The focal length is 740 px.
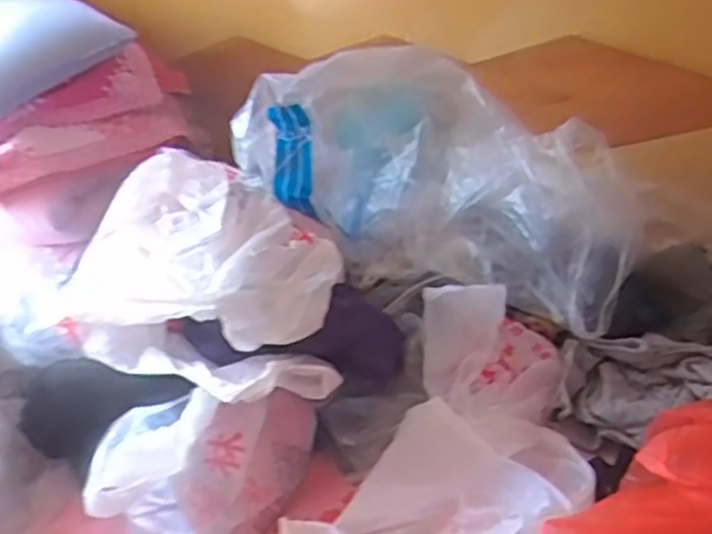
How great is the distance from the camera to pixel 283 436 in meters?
0.92

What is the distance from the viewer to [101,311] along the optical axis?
2.888 feet

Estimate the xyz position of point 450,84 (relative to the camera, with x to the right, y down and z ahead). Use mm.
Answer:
(127, -245, 986)

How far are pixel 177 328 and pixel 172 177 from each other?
0.20 metres

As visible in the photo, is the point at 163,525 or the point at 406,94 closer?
the point at 163,525

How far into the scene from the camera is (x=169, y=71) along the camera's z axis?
1556 mm

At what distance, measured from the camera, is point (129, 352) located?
0.90 metres

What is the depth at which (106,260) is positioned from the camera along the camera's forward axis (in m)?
0.94

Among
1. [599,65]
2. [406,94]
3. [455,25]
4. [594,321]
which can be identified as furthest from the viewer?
[455,25]

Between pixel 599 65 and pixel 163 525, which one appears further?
pixel 599 65

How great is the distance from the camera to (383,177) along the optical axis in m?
1.05

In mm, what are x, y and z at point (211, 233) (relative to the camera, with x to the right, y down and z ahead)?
(-170, -39, 887)

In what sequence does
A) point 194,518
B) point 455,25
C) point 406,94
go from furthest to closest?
1. point 455,25
2. point 406,94
3. point 194,518

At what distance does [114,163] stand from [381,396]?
2.478ft

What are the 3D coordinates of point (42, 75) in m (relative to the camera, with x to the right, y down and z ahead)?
(-0.552, -0.338, 1.342)

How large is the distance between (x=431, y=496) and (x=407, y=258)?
34.1 cm

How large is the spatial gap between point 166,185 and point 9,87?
522 millimetres

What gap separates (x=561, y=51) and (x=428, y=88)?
1.030ft

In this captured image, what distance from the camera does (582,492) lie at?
0.77 meters

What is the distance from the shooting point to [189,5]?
1.83 meters

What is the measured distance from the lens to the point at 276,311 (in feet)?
2.79

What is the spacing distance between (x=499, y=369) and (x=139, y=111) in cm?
92.4
